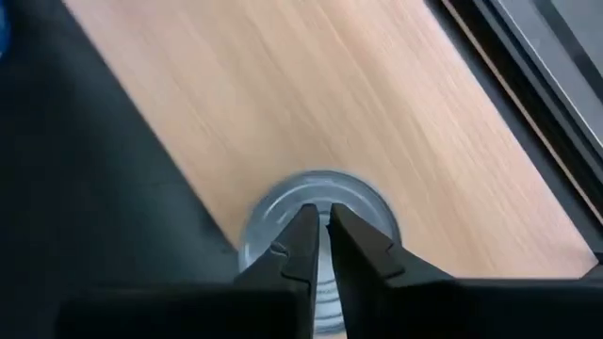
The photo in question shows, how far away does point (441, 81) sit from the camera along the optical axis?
0.650ft

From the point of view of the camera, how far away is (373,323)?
6.5 cm

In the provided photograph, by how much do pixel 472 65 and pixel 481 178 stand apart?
86mm

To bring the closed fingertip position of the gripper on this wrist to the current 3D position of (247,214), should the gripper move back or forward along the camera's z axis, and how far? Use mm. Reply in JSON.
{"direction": "forward", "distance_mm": 71}

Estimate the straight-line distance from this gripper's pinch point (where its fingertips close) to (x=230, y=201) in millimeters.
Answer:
88

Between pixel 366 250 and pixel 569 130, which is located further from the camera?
pixel 569 130

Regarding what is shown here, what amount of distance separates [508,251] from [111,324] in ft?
0.746

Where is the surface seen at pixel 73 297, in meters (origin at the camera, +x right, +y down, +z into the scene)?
(-0.156, 0.089, 0.210)

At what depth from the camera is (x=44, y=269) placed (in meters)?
0.209

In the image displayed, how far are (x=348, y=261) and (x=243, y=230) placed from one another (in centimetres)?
11.0

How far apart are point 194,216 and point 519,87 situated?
0.850 ft

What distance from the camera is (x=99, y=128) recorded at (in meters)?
0.218

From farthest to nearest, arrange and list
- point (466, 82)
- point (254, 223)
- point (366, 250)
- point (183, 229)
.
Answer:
point (183, 229)
point (466, 82)
point (254, 223)
point (366, 250)

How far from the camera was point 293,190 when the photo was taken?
0.183 metres

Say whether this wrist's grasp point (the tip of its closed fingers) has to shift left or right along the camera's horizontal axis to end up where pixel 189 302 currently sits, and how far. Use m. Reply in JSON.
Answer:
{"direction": "left", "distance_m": 0.023}

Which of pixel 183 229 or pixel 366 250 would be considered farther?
pixel 183 229

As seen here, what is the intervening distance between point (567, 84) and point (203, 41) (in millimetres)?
270

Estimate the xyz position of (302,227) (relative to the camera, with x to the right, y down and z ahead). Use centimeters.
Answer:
(0.1, 1.6, 8.5)

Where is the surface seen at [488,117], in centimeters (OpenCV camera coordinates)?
(12.4, -3.3, 20.0)

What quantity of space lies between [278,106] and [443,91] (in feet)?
0.351

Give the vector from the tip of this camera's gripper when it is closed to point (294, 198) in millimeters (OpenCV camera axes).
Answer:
(-14, 0, 73)

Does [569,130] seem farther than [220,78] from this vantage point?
Yes

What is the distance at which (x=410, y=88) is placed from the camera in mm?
196

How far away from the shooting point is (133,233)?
8.54 inches

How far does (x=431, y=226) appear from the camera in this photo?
192 mm

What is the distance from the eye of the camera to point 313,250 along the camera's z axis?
73 mm

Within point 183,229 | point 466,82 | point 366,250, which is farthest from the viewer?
point 183,229
